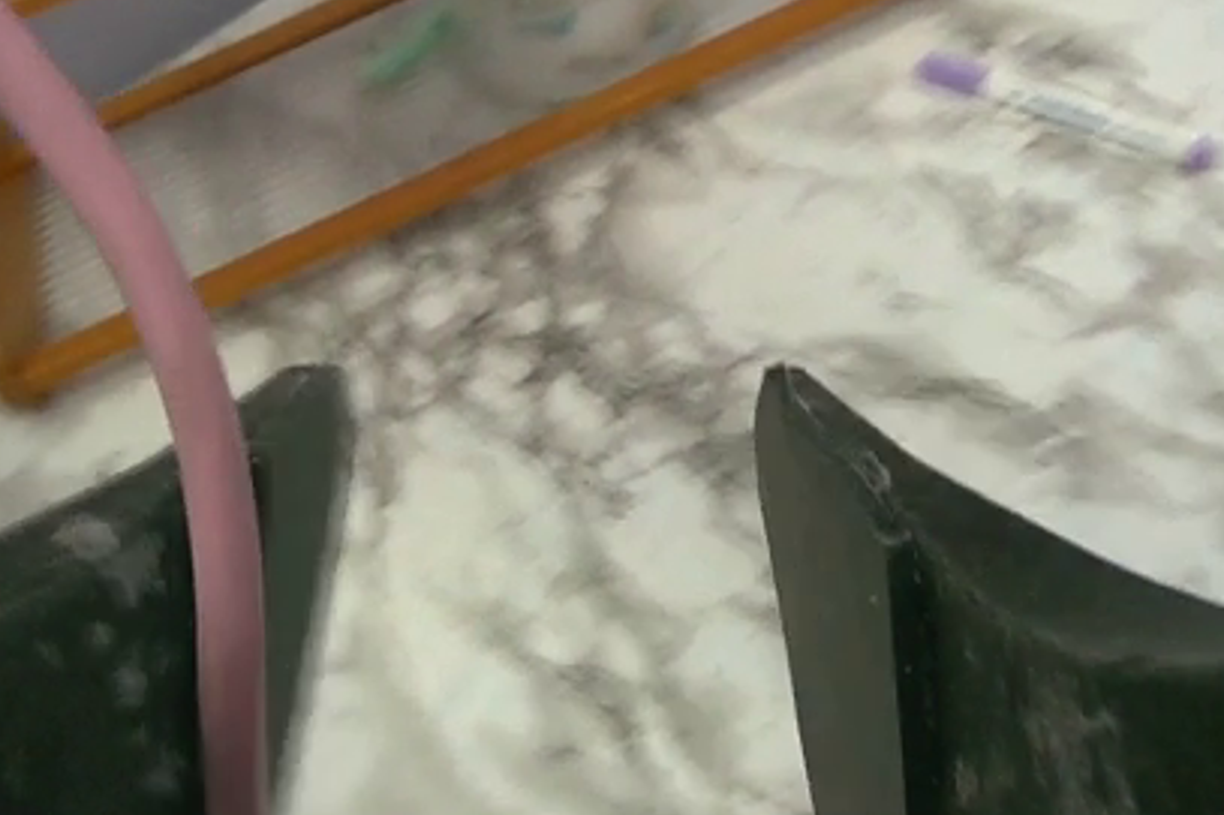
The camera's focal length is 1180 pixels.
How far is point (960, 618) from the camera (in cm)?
7.1
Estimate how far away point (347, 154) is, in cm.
58.3
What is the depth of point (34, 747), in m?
0.069
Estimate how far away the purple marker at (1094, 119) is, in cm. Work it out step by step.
True size ≈ 12.5 cm
Edge pixels: (922, 62), (1216, 160)
Apparent size = √((1216 - 922)² + (160 - 62)²) = 310 px
Depth = focal length · true size / apparent size = 1180 · 12.5 / 310 = 47.6 cm
